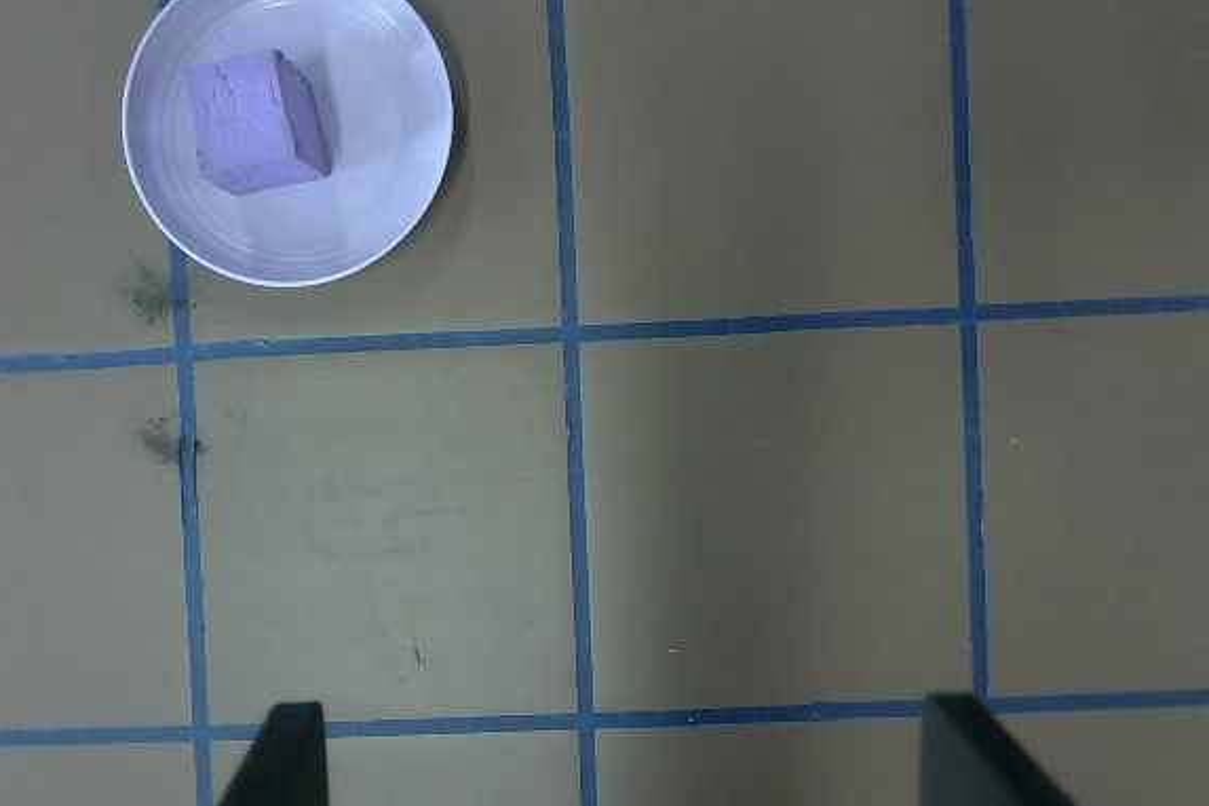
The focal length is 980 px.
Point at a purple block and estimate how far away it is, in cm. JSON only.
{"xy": [250, 102], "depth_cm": 54.1}
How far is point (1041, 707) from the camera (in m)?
0.589
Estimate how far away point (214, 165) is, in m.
0.543
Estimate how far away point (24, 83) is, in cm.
61.1
